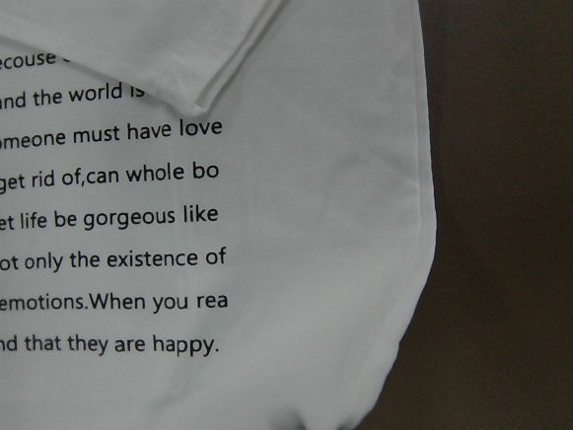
estimated depth of the shirt near (335, 225)	0.224 m
range to point (490, 336)	0.218 m
camera-to-point (287, 260) distance	0.226 m
lens-to-point (175, 322) distance	0.232 m
